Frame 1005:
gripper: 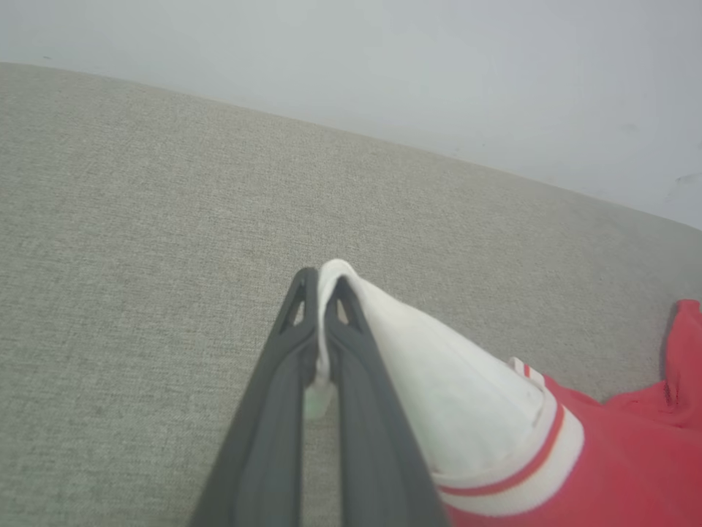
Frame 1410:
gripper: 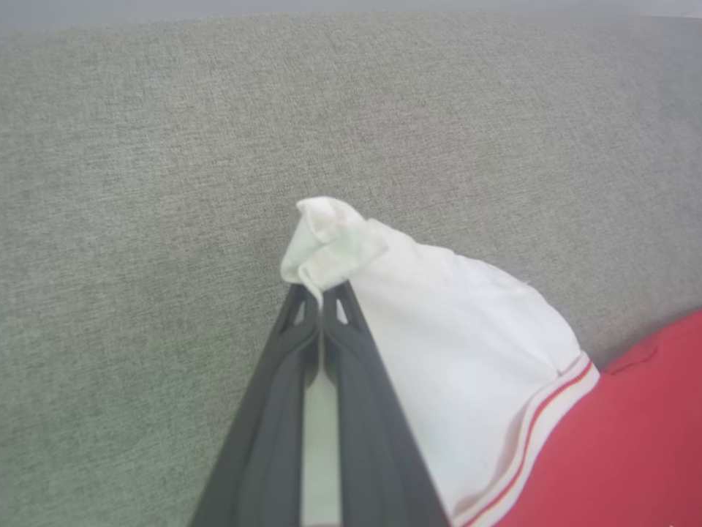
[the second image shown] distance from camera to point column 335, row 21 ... 21.7 centimetres
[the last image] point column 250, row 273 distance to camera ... 16.2 centimetres
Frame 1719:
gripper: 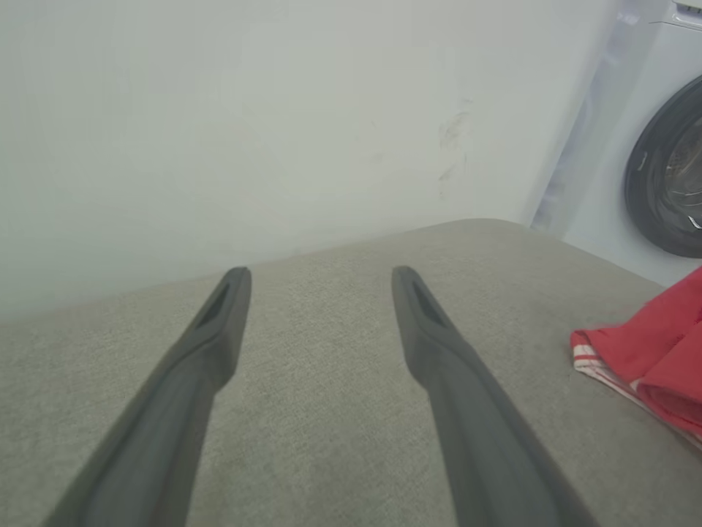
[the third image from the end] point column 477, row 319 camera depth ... 24.5 centimetres
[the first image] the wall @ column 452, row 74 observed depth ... 52.7 centimetres
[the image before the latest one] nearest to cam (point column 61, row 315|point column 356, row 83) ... Point column 61, row 315
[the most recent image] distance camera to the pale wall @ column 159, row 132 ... 38.7 centimetres
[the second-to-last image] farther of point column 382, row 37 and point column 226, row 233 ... Point column 382, row 37
